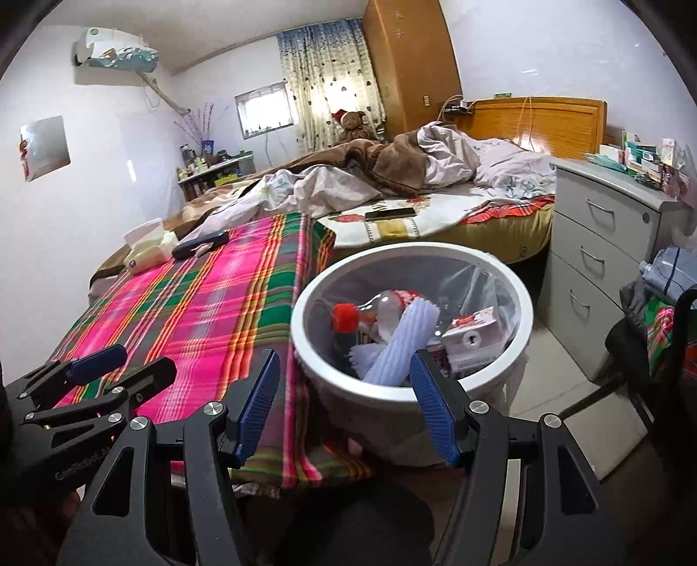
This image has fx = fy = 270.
Q1. Tell me the distance from the camera to point (x=364, y=360). Use centimetres.
A1. about 27.0 cm

Q2. Tell me the distance from the camera to point (x=467, y=292). Use centimetres.
A2. about 30.8 cm

Q3. Tell me the distance from the camera to point (x=427, y=335). Use centimetres.
A3. about 23.3 cm

Q4. Tell me the distance from the camera to point (x=310, y=81). Use centimetres.
A4. about 208.8 cm

Q5. Tell me the distance from the camera to point (x=340, y=162). Use centimetres.
A5. about 92.9 cm

Q6. Tell me the distance from the camera to point (x=403, y=204). Use centimetres.
A6. about 87.5 cm

Q7. Give me the range from the camera to point (x=348, y=113). Use centimetres.
A7. about 226.1 cm

Q8. If I drew a straight line from point (x=403, y=204) to point (x=467, y=292), how long would it be, in centimetres?
A8. about 64.1 cm

